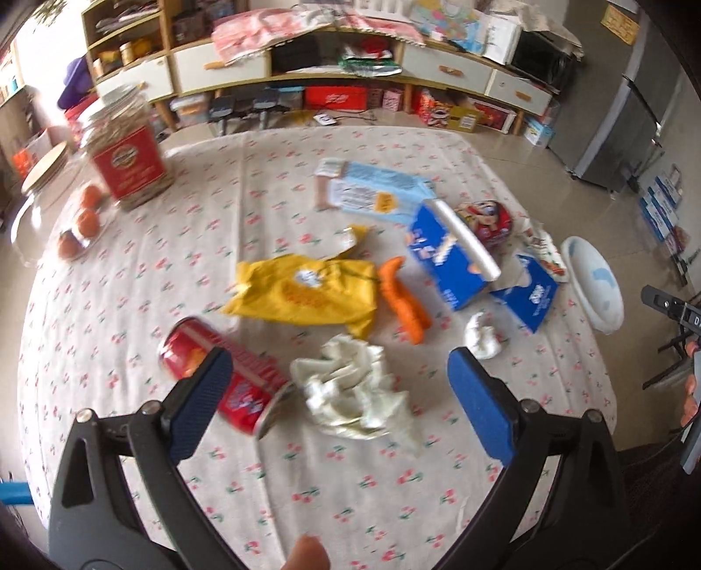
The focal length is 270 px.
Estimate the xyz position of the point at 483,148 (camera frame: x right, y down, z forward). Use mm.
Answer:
(684, -599, 1039)

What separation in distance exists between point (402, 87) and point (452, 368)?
4.354 feet

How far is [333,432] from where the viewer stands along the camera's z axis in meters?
0.178

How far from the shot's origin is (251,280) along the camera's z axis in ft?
0.698

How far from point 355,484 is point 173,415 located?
160 mm

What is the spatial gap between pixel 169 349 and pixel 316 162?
0.282 metres

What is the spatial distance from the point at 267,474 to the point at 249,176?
0.314m

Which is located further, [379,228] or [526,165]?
[526,165]

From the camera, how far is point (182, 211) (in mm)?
271

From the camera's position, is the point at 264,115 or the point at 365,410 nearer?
the point at 365,410

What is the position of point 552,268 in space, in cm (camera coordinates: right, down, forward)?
(28.2, -1.0, 27.4)

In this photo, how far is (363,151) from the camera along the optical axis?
35.4cm

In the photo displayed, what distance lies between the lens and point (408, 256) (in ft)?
0.878

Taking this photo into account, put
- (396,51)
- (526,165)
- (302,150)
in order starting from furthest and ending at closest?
(526,165), (396,51), (302,150)

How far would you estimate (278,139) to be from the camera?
1.165 ft

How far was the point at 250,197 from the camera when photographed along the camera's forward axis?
11.31 inches

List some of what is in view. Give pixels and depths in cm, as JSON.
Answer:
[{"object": "cherry-print tablecloth", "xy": [175, 263], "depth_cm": 23.6}, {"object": "crushed red can", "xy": [249, 388], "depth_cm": 14.1}, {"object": "red-labelled jar", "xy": [125, 149], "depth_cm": 21.0}, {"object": "small white wad", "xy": [482, 340], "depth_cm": 20.8}, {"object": "crumpled white wrapper", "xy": [355, 395], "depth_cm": 15.6}, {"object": "yellow bag", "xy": [307, 294], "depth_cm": 22.0}]

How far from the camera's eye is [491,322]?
0.768 feet
